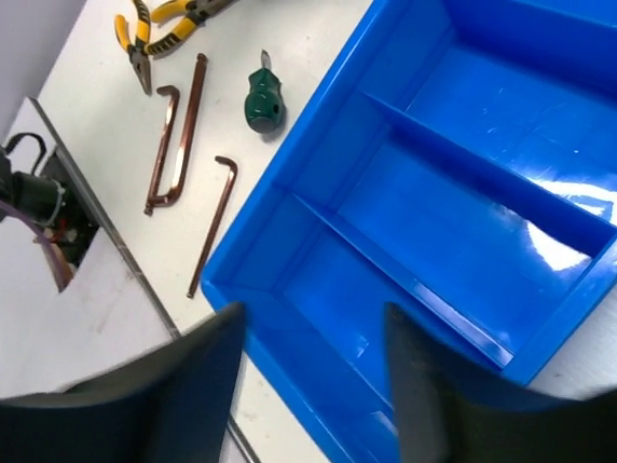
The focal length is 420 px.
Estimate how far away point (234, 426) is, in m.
0.367
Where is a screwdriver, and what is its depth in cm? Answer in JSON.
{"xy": [263, 107], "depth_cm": 37.7}
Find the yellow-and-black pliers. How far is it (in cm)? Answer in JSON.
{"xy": [136, 49], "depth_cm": 54.9}
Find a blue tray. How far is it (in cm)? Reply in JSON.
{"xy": [494, 101], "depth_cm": 28.8}
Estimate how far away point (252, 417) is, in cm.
35.9
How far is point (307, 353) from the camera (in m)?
0.292
